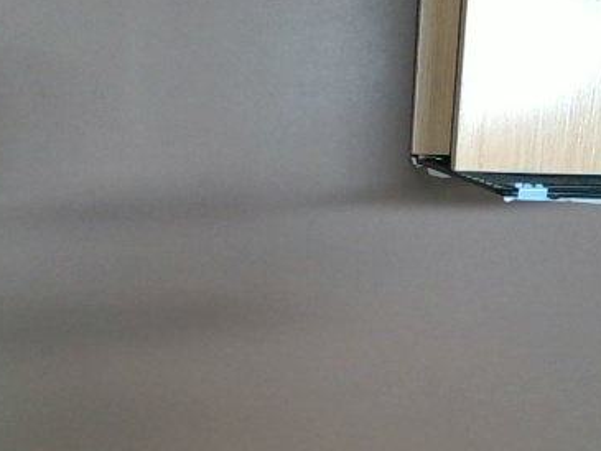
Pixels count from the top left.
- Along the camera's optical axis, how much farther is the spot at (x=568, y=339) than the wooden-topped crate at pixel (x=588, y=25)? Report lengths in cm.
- 20.2 cm farther.
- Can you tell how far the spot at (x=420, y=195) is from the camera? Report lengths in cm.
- Roughly 58.8 cm.
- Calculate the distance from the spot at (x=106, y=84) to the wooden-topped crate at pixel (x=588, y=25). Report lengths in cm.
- Roughly 39.0 cm in a straight line.
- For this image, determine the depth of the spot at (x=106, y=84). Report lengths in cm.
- I'd estimate 56.7 cm.
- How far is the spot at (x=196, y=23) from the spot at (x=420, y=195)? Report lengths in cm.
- roughly 25.1 cm
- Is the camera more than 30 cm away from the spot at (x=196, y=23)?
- yes
